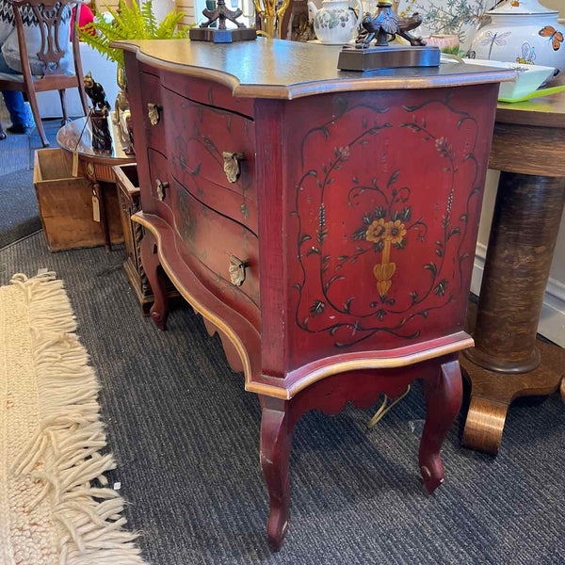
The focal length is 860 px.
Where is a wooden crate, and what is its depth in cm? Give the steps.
Position in the image: (134, 236)
Edges: (122, 165), (147, 314)
Apparent size = √((147 - 122)² + (314 - 165)²) = 151 px
Actual size ≈ 45.9 cm
Distance from the camera = focal length × actual size / apparent size = 860 × 45.9 / 151 = 261.4 cm
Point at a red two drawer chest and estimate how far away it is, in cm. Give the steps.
Position in the image: (315, 224)
Edges: (236, 43), (432, 488)
Apparent size = √((432 - 236)² + (488 - 43)²) = 486 px
Actual size ≈ 89.1 cm
Distance from the camera = focal length × actual size / apparent size = 860 × 89.1 / 486 = 157.7 cm
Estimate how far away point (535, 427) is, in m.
2.085
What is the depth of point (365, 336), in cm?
162.8
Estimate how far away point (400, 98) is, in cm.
145.3
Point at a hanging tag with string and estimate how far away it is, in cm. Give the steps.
Position in the image: (76, 147)
Edges: (72, 175), (91, 108)
Apparent size = √((91 - 72)² + (175 - 108)²) = 70 px
Actual size ≈ 22.6 cm
Distance from the camera = focal length × actual size / apparent size = 860 × 22.6 / 70 = 277.7 cm
